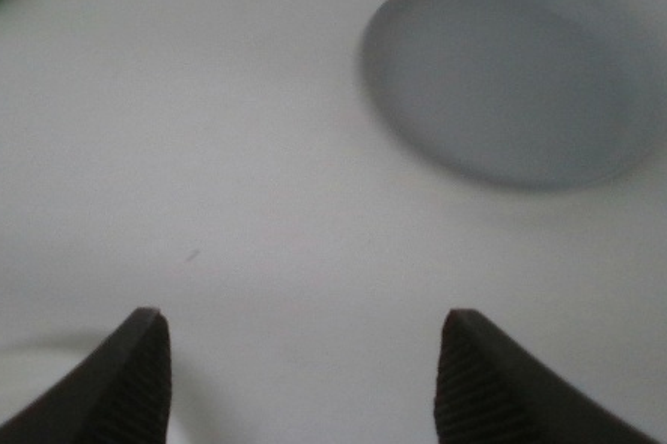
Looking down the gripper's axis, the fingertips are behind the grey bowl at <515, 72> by 0.335 metres.
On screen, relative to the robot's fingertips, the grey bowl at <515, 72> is higher.
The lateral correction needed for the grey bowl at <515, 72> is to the right.
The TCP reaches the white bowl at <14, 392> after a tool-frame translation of 0.144 metres to the left, 0.168 metres down and 0.204 metres forward.
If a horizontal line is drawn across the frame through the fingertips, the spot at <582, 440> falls below it.
